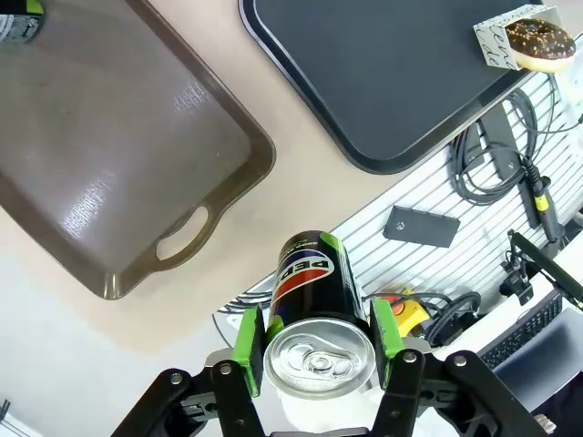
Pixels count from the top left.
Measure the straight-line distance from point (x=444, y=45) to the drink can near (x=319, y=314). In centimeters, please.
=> 32.1 centimeters
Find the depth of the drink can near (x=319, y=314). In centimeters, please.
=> 12.9 centimeters
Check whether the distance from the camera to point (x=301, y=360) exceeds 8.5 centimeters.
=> yep
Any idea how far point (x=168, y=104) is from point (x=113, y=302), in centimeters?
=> 27.6 centimeters
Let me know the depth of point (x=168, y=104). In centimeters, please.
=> 28.9 centimeters
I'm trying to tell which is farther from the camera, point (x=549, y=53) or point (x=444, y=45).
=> point (x=444, y=45)
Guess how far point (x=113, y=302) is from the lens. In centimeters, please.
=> 39.5 centimeters
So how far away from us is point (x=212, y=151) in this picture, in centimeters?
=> 31.8 centimeters
